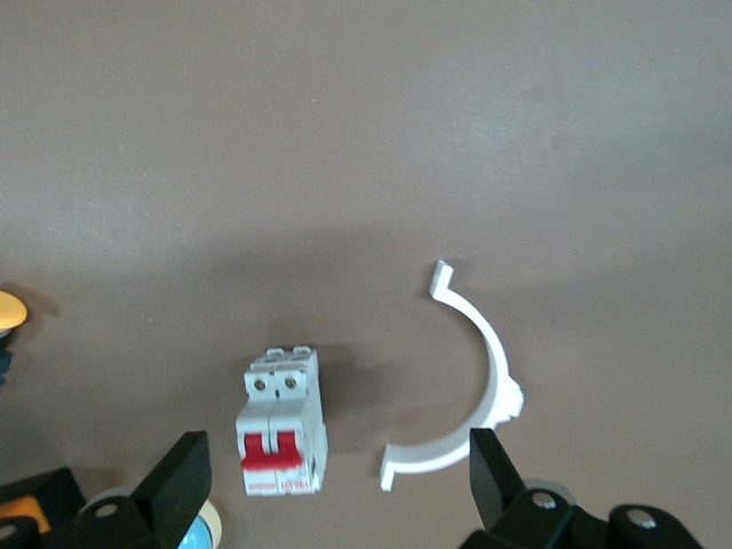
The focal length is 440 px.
Operator: In a horizontally flipped copy of this photo, is the curved white strip at [501, 403] to the left or right of the breaker at [280, 428]?
[A] left
[B] right
Robot: A
Operator: In a mirror-image copy of this photo, is the breaker at [280, 428] to the right or left of the curved white strip at [501, 403]?
[A] right
[B] left
Robot: A
